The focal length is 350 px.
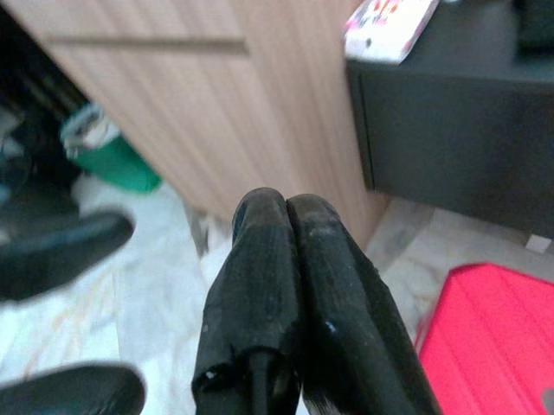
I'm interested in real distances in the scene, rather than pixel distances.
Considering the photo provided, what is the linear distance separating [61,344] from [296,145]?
107.2 cm

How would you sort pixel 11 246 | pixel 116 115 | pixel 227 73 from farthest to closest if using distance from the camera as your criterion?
pixel 116 115, pixel 227 73, pixel 11 246

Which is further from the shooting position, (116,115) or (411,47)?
(116,115)

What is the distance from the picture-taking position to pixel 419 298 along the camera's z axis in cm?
83.1

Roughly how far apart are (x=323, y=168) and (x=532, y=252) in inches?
23.91

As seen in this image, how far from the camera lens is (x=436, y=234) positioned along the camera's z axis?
0.91m

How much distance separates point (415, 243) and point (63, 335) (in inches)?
44.13

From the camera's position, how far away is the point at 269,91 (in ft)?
1.39

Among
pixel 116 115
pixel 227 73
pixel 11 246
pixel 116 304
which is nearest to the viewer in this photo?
pixel 11 246

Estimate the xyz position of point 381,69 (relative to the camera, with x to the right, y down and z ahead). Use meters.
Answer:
(0.153, -0.191, 0.501)

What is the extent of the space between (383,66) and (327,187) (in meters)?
0.21

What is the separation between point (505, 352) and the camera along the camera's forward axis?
352mm

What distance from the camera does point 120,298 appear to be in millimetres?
1128

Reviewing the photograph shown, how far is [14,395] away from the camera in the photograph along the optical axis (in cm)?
9.4

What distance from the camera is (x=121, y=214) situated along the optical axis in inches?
6.04

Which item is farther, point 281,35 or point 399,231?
point 399,231

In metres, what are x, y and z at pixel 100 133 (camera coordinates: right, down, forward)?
(-0.620, -0.243, 1.235)

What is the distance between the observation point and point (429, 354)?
37.6cm

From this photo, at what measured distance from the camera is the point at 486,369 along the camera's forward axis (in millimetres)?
349

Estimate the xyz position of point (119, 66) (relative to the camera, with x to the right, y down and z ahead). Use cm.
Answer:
(-27.2, -23.8, 60.9)

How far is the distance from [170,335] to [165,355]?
0.06m

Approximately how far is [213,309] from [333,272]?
22mm

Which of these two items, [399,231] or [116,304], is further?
[116,304]
